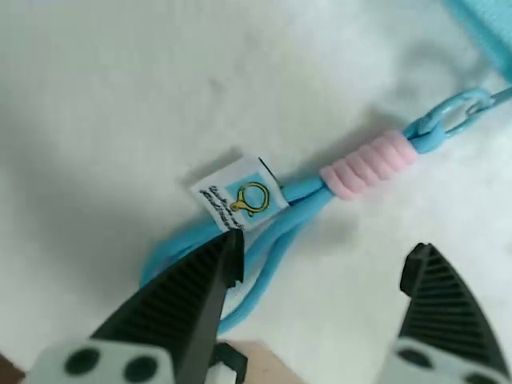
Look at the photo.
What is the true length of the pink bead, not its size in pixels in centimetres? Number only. 3.4
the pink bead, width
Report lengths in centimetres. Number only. 1.6
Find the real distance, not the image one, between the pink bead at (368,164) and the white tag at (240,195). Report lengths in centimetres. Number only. 5.4
